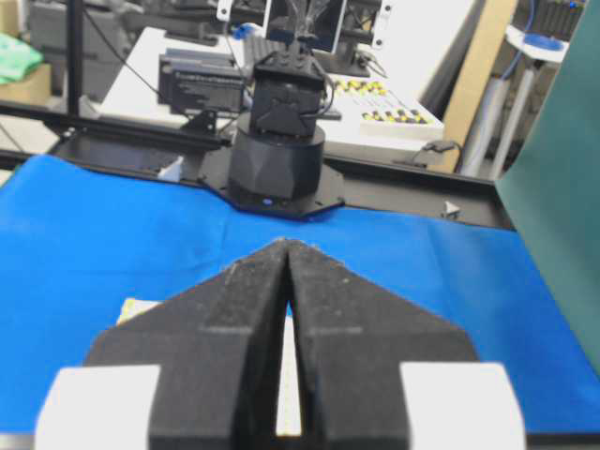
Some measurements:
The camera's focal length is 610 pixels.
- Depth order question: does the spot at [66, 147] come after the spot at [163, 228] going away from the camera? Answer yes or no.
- Yes
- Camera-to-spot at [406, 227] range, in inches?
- 31.4 inches
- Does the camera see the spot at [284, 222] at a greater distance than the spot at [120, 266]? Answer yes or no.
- Yes
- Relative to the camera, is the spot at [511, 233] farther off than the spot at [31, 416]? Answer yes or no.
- Yes
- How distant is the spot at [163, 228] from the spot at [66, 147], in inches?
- 11.6 inches
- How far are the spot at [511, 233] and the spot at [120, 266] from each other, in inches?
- 19.8 inches
